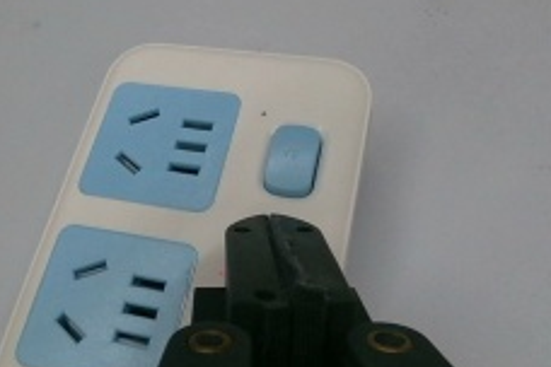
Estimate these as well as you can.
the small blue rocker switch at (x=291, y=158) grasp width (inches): 0.5
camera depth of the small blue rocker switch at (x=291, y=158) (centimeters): 12.4
